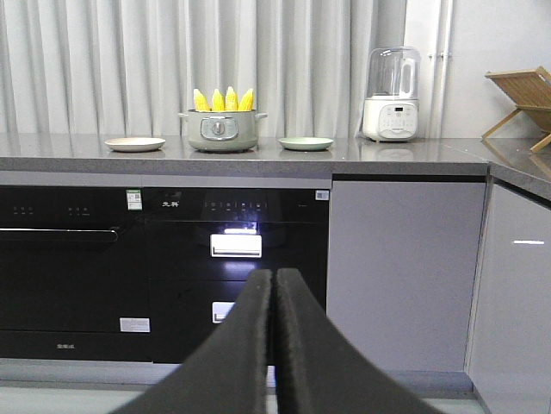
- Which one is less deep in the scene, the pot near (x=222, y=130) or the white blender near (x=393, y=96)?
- The pot.
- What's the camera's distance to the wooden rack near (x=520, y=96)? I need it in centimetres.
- Approx. 166.4 centimetres.
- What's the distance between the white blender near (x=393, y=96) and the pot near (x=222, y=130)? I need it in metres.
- Approx. 0.733 metres.
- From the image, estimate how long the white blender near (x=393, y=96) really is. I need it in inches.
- Approx. 14.2 inches.
